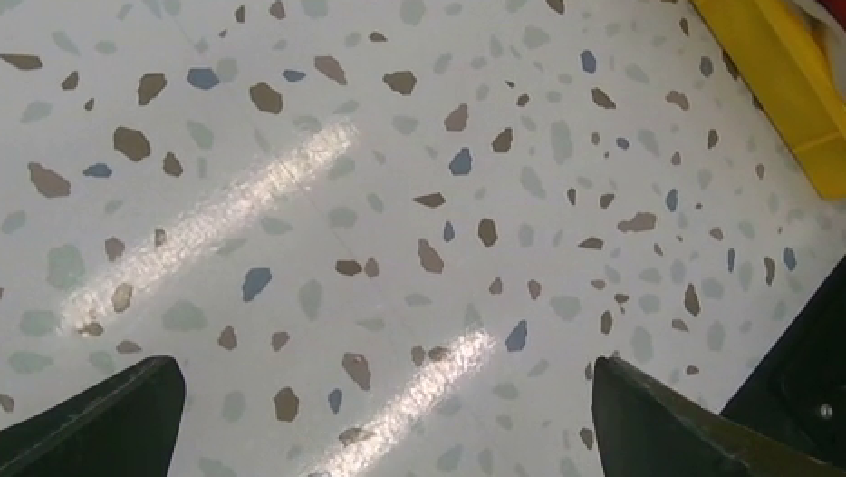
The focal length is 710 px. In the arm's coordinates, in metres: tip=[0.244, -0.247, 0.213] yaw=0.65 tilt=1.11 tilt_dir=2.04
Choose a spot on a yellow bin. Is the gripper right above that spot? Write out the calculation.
Yellow bin: at (756, 13)
Going straight down, the gripper lands at: (252, 399)
Gap right in the picture ≈ 0.303 m
Gap up in the picture ≈ 0.247 m
Picture right, in the arm's axes = (cos(yaw), sin(yaw)) = (cos(0.65), sin(0.65)) = (0.796, 0.605)
Picture up, in the arm's axes = (-sin(yaw), cos(yaw)) = (-0.605, 0.796)
Move = gap right * picture right + gap up * picture up = 0.303 * (0.796, 0.605) + 0.247 * (-0.605, 0.796) = (0.092, 0.380) m
Target = tip + move = (0.244, -0.247) + (0.092, 0.380) = (0.336, 0.133) m
Distance to move = sqrt(0.092^2 + 0.380^2) = 0.391 m
Lined up (within 0.02 m)? 0.391 >= 0.02, so no
